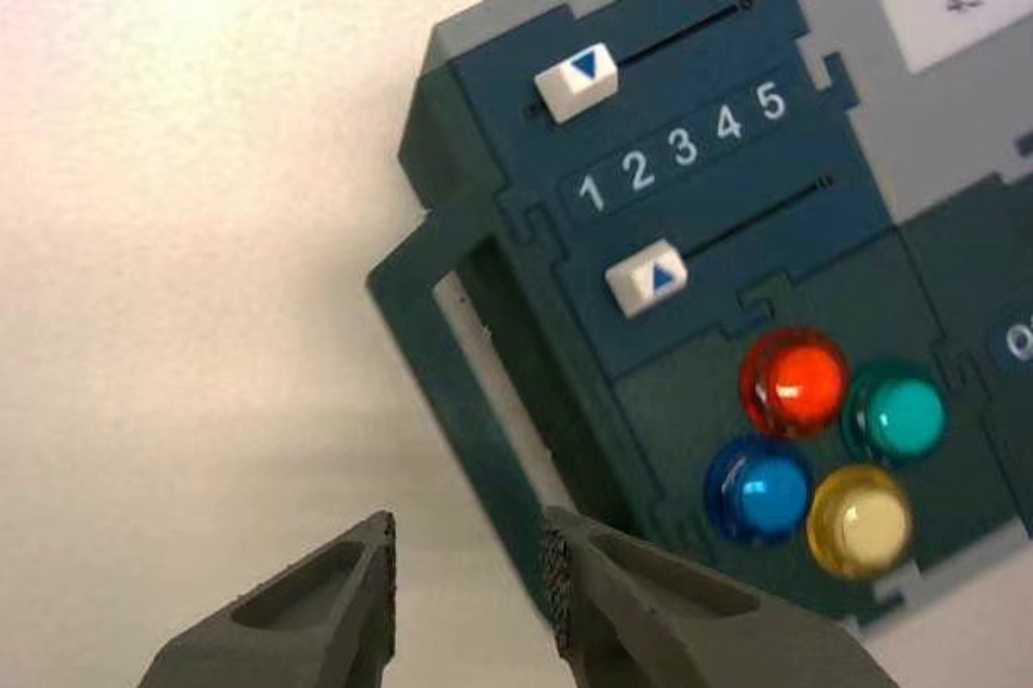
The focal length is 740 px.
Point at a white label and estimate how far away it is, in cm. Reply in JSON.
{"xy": [934, 32], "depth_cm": 21.2}
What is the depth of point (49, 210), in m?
0.27
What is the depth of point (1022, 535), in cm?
22.6
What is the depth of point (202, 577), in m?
0.28
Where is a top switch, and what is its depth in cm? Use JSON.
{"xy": [575, 83], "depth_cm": 18.8}
